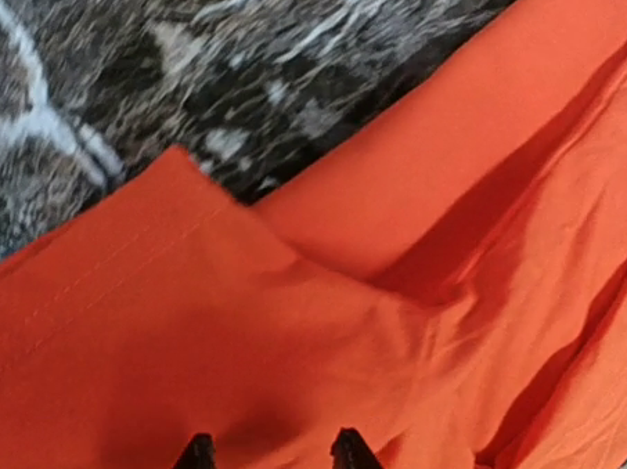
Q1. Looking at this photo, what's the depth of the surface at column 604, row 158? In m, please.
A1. approximately 0.165 meters

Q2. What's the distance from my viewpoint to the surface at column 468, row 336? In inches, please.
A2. approximately 5.6 inches

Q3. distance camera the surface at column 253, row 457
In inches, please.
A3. approximately 4.9 inches

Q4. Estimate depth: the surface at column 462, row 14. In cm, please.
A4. approximately 14.3 centimeters

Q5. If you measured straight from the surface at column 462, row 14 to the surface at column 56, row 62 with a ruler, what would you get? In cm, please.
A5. approximately 12.7 centimeters

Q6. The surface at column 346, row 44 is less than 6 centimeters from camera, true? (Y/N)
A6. N

